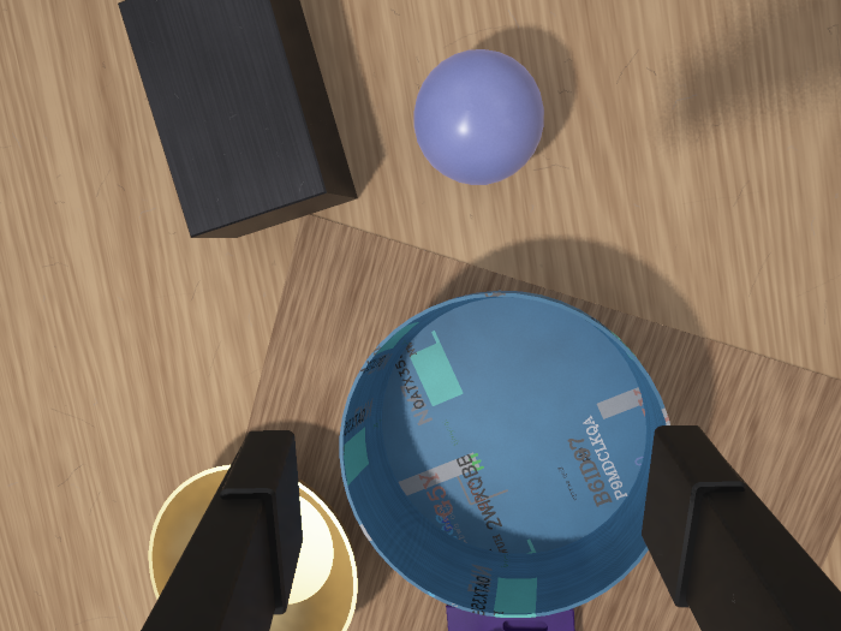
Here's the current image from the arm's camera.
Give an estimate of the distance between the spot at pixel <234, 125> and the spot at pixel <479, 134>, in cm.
Roughly 11.0 cm.
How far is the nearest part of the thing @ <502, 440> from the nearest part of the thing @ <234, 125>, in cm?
Roughly 6.6 cm.
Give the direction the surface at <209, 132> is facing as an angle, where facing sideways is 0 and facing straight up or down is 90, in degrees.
Roughly 90 deg.
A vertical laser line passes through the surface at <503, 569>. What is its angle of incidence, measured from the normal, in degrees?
Roughly 82 deg.
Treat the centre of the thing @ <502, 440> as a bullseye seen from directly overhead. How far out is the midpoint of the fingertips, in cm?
Roughly 5.0 cm.
